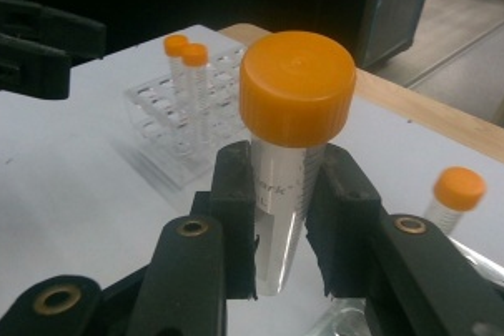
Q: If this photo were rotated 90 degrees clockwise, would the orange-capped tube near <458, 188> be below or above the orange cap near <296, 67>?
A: Below.
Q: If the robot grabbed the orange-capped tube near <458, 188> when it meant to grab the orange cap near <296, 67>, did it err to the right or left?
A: Right.
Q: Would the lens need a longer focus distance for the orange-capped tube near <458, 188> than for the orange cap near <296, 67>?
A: Yes.
